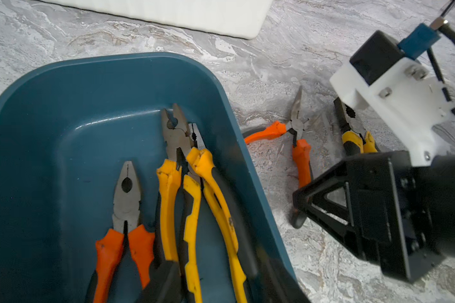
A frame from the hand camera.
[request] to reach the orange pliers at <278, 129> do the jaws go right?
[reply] yes
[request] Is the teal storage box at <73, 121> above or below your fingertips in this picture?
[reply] In the picture, the teal storage box at <73, 121> is above the fingertips.
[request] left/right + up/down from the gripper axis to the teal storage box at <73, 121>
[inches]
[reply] It's 5.6 in left and 0.8 in up.
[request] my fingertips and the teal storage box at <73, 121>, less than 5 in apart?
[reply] no
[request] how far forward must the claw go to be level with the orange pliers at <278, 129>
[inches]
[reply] Looks like 6.6 in.
